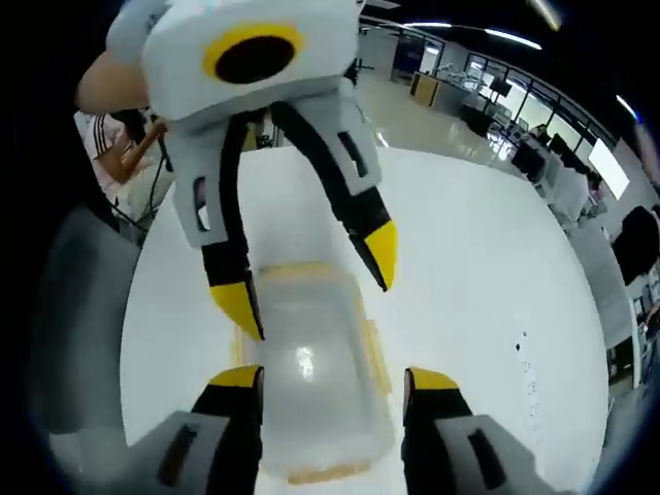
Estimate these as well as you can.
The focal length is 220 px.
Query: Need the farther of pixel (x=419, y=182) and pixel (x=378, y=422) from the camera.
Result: pixel (x=419, y=182)
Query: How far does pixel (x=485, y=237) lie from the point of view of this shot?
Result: 34.1 centimeters
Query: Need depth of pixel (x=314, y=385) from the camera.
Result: 20.2 centimeters
